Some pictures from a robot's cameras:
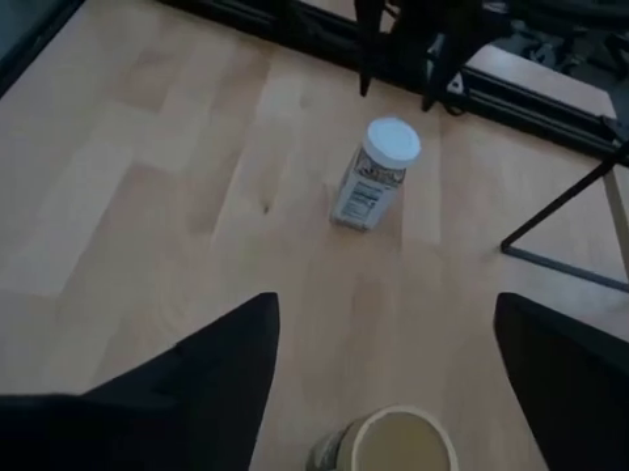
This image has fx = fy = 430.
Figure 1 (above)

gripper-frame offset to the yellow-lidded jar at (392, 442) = Right by 1.2 cm / down by 11.6 cm / forward by 6.8 cm.
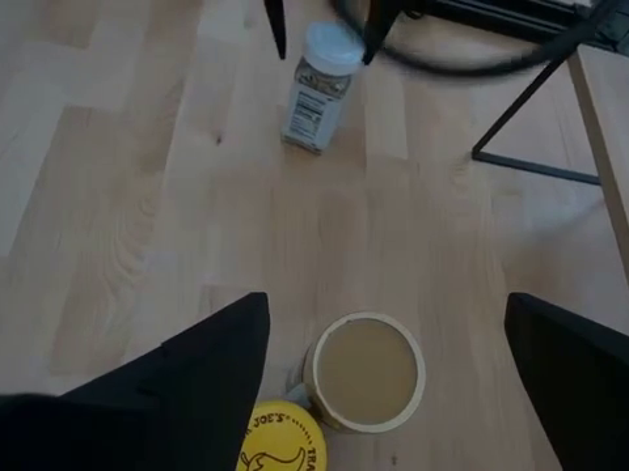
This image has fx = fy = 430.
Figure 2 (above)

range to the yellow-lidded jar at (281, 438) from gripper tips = 11.0 cm.
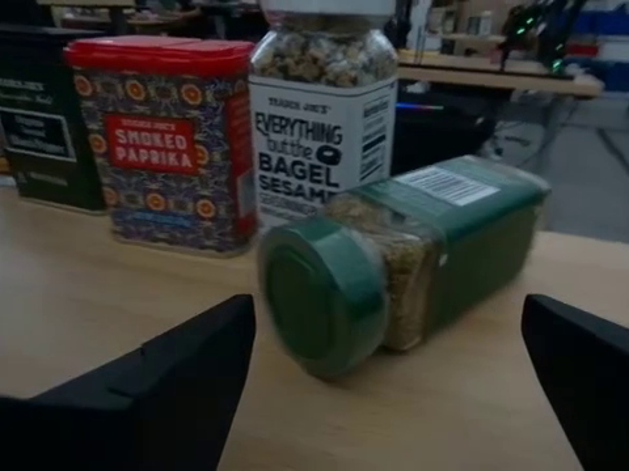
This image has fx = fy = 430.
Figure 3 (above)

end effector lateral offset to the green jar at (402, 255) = Right by 0.5 cm.
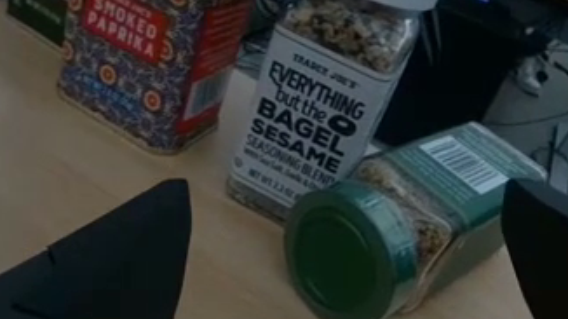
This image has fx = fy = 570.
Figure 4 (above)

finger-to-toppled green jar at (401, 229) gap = 7.1 cm.
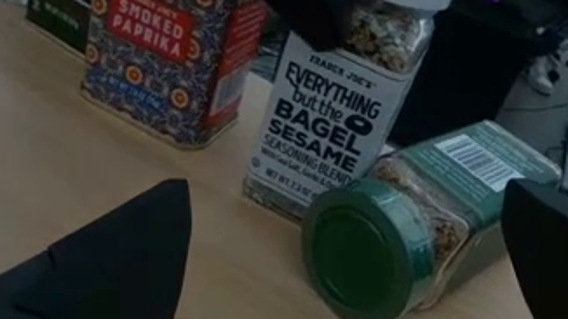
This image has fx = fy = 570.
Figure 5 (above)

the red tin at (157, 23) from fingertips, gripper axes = Left by 6.4 cm / up by 0.7 cm / forward by 12.5 cm.
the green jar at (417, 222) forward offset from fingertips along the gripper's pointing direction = 5.7 cm.
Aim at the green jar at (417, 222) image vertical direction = Down.
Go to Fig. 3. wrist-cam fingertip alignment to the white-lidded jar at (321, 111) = Left by 1.9 cm / up by 4.6 cm.
